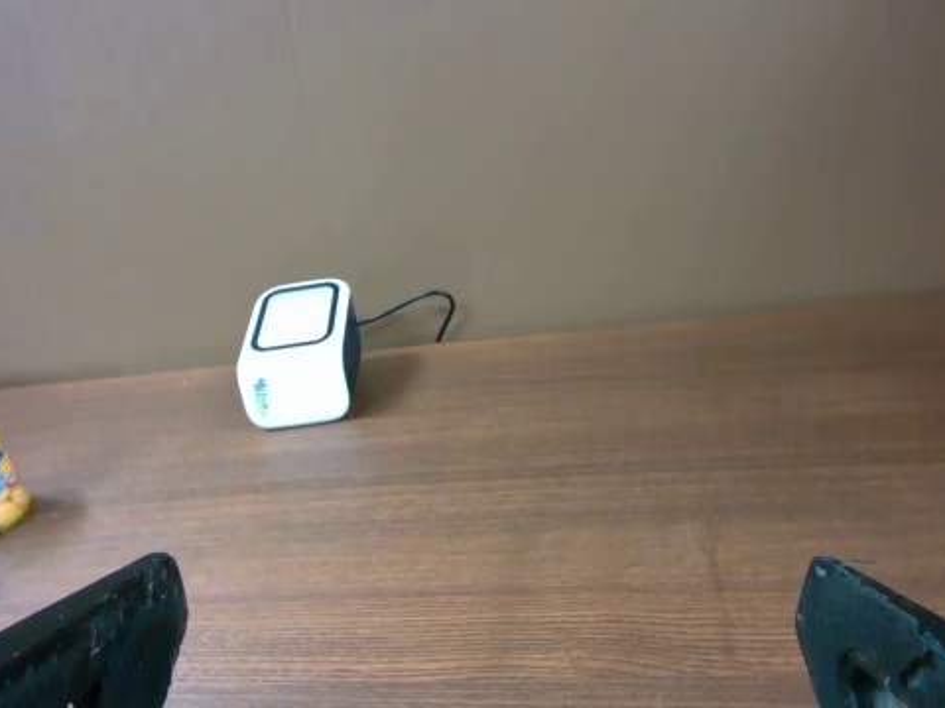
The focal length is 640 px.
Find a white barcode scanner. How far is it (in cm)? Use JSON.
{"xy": [304, 345], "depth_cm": 52.3}
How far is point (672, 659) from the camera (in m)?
0.288
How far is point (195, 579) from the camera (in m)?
0.382
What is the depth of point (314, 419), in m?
0.529
